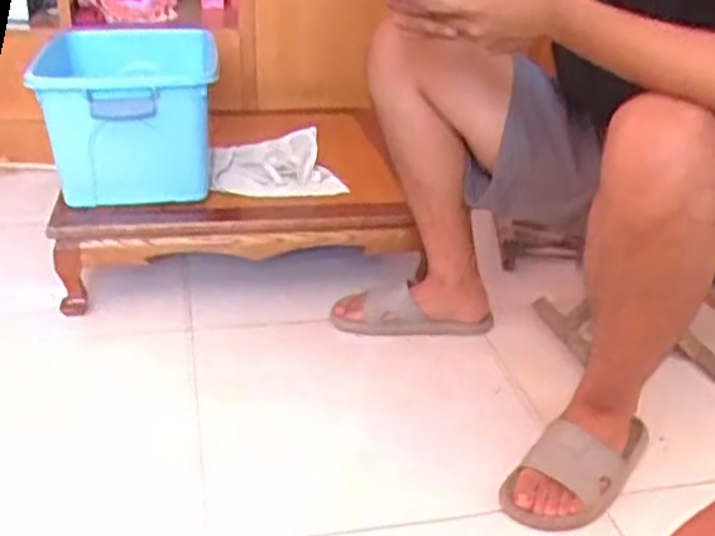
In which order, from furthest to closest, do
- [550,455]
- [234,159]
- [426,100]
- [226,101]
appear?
[226,101], [234,159], [426,100], [550,455]

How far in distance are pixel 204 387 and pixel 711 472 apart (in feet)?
2.529

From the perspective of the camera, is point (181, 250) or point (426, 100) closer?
point (426, 100)

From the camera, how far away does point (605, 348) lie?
0.926 metres

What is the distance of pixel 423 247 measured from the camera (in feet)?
4.675

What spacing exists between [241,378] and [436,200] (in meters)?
0.431

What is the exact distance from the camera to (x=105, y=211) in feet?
4.603

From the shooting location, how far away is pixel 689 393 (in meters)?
1.249

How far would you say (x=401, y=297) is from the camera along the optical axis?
1.406 metres

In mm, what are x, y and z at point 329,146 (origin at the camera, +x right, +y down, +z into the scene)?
(-80, -343, 2241)

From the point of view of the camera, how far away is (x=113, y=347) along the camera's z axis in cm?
138.2

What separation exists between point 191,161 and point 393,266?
40.9cm

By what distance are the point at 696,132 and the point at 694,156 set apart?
30 millimetres

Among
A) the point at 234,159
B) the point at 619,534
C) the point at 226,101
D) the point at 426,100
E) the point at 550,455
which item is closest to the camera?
the point at 619,534

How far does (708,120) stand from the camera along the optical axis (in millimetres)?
807

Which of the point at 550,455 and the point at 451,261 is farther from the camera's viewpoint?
the point at 451,261

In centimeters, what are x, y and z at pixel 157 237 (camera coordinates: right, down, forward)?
(-34.3, -5.3, 136.3)

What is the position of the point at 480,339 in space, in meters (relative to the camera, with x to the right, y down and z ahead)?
(0.212, 0.123, 1.372)

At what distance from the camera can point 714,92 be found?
0.807 metres

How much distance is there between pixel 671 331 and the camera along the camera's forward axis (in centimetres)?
93.9

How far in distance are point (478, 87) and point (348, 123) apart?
3.239 ft

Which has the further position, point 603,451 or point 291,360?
point 291,360

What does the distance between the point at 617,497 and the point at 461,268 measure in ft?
1.545
